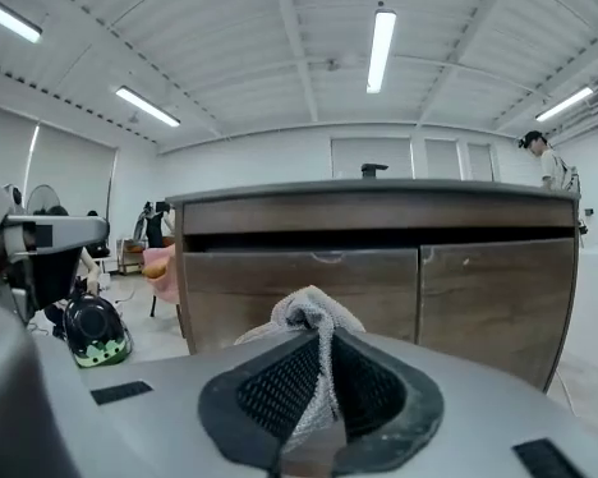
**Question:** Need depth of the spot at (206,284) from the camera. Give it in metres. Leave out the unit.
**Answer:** 0.29

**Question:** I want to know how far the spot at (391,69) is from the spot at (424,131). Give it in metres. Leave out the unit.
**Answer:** 1.54

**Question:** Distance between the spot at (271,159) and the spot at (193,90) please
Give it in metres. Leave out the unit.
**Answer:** 1.72

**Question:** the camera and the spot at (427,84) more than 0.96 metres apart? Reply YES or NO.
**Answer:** YES

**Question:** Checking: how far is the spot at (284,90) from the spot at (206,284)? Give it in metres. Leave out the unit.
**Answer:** 3.16

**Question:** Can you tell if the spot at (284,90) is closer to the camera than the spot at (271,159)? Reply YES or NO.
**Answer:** YES

